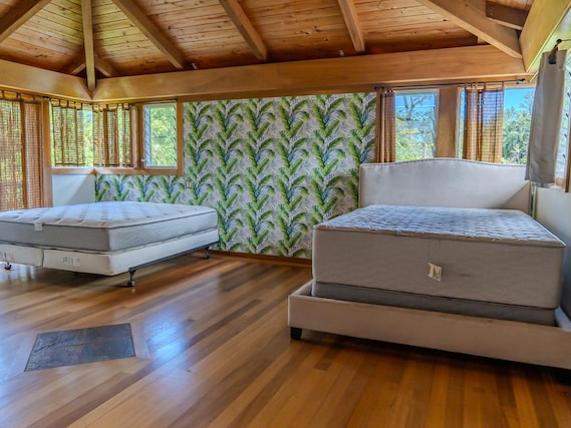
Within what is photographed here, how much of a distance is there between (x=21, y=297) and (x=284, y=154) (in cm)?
310

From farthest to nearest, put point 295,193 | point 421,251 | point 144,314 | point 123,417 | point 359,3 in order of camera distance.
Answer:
point 295,193 > point 359,3 > point 144,314 > point 421,251 > point 123,417

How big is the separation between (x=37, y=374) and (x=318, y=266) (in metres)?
1.75

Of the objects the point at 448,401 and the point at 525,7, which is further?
the point at 525,7

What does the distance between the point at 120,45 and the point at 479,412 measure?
5.64 m

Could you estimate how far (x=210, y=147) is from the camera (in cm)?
570

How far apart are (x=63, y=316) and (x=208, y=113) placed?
3.23m

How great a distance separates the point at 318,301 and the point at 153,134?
4312mm

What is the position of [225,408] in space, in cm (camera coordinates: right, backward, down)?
(-29, -207, 92)

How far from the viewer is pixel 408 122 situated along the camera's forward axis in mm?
4784

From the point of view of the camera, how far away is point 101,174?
6.45 m

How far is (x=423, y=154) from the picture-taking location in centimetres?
476

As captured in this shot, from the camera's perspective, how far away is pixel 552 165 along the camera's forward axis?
2.93 m

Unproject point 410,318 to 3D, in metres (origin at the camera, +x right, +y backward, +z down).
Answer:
(0.75, -2.62, 0.62)

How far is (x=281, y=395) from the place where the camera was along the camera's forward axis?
2.20 meters

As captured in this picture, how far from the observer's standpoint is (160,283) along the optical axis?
4.34 meters

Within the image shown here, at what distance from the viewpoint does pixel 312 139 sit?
16.9 feet

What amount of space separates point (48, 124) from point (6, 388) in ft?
14.4

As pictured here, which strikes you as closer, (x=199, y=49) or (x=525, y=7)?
(x=525, y=7)

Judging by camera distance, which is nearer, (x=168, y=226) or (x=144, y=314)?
(x=144, y=314)

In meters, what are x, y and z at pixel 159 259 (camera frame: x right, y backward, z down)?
(-1.31, -4.53, 0.47)

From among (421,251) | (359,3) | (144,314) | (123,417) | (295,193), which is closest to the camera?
(123,417)

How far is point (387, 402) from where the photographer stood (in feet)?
7.05
